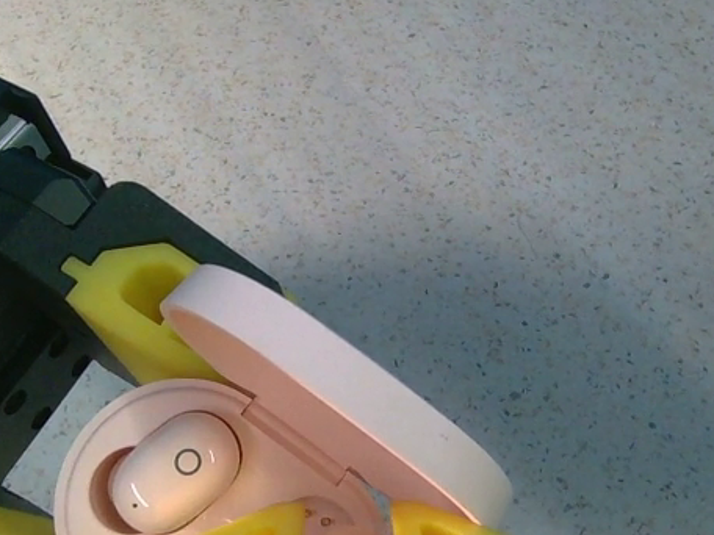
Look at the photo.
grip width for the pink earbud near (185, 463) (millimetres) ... 15
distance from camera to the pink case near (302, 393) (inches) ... 3
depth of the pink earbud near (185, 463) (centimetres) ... 10
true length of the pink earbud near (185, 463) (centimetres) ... 2
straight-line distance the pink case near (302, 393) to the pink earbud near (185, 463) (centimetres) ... 3
